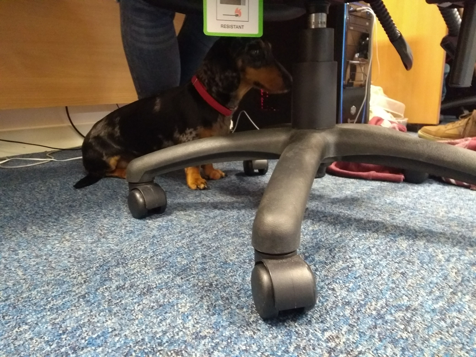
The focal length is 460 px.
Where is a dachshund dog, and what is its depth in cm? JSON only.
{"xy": [184, 111], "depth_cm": 111.6}
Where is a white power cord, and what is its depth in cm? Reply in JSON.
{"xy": [370, 58], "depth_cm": 135.9}
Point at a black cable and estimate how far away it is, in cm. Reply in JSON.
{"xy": [72, 122], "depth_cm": 159.6}
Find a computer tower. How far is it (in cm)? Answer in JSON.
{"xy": [345, 59], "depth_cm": 122.4}
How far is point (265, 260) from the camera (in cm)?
62.2
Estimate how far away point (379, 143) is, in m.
0.772
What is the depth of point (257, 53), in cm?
107.4
